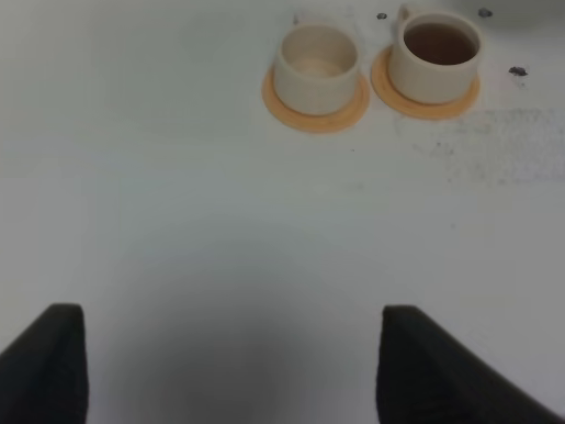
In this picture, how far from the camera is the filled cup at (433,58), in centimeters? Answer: 45.4
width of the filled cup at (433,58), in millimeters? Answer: 54
